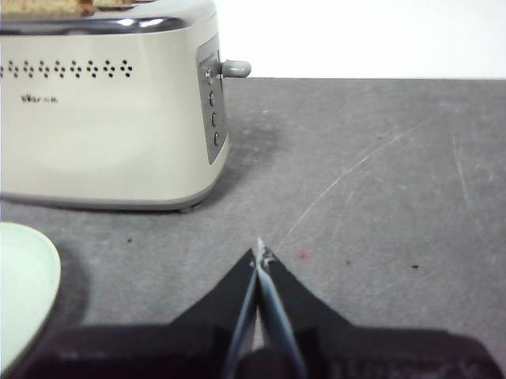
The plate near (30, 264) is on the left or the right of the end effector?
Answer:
Left
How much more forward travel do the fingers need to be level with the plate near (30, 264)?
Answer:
125 mm
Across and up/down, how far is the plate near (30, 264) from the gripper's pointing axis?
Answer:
Left 179 mm and down 85 mm
